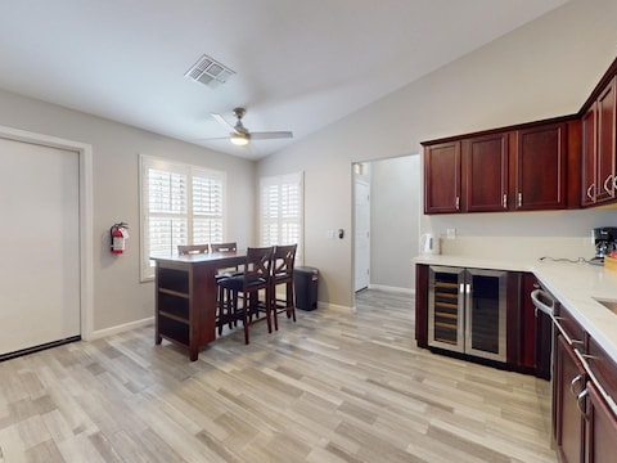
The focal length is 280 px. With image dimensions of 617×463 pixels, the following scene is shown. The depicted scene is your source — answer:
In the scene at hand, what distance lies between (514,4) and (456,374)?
10.7 ft

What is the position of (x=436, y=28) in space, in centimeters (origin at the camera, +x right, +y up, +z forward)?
(119, 188, 263)

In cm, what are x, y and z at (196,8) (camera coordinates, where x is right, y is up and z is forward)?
(-80, 159, 201)

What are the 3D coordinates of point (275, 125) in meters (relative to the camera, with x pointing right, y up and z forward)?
(-0.46, 1.49, 3.96)

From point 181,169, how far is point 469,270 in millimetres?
3813

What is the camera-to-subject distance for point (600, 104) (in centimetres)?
196

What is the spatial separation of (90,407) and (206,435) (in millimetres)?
954

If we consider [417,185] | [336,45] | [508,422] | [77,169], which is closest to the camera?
[508,422]

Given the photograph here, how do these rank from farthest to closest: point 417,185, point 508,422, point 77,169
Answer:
1. point 417,185
2. point 77,169
3. point 508,422

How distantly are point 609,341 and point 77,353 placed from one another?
389cm

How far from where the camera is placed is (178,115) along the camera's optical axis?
3.31m

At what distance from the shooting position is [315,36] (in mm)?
2485

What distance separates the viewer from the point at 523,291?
2.37m

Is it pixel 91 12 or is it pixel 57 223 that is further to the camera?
pixel 57 223

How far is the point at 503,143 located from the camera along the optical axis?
269 cm

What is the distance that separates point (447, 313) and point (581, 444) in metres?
1.70

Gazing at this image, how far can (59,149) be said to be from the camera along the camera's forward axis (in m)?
3.04

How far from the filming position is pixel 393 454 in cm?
159

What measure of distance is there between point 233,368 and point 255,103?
9.34 ft

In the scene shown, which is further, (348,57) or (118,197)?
(118,197)

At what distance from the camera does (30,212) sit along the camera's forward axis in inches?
112

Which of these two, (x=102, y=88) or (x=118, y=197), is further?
(x=118, y=197)

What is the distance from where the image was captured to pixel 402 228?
531 cm
